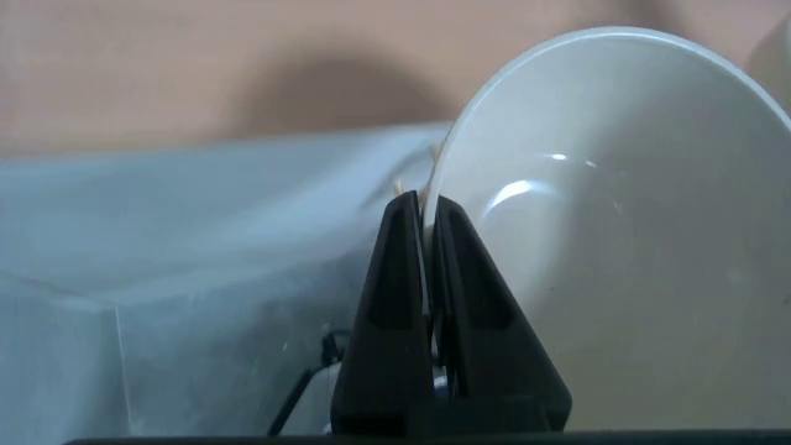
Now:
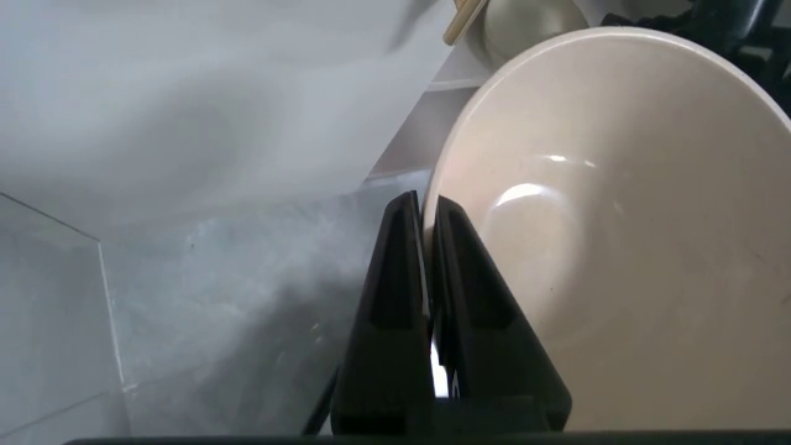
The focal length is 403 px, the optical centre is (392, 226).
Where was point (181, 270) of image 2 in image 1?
[182, 324]
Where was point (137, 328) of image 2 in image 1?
[143, 374]
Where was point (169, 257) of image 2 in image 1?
[173, 313]
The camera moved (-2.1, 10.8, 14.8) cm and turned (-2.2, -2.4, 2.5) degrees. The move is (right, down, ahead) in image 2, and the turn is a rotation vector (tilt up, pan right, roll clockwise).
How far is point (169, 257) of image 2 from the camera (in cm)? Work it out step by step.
Same point in image 1: (173, 313)
Lens distortion: small
Corrected for the turn = (173, 313) rotated by (2.2, 2.4, -2.5) degrees = (200, 304)
Parallax in y = 304 − 257 = 47 px
Pixels from centre = 304 − 226 = 78 px
Depth = (focal length × move down − pixels from centre × move ahead) / parallax = (403 × 10.8 − 78 × 14.8) / 47 = (4352.4 − 1154.4) / 47 = 3198 / 47 = 68.0 cm
